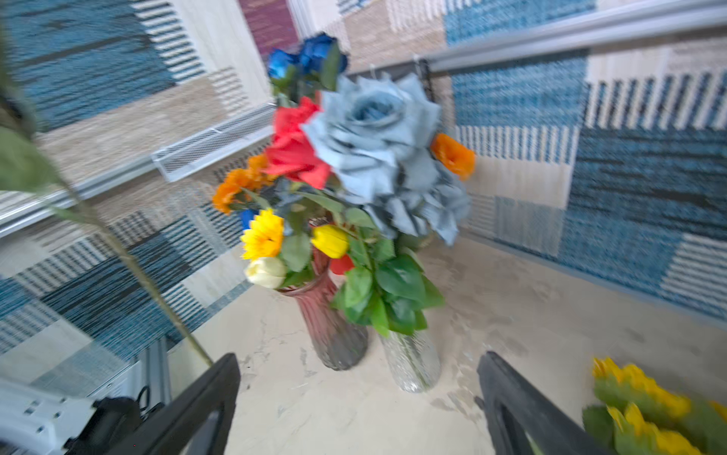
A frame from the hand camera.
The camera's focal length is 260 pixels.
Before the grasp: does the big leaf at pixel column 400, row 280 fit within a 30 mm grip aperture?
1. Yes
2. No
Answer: 2
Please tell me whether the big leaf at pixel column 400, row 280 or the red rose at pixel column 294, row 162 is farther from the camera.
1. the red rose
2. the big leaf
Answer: 2
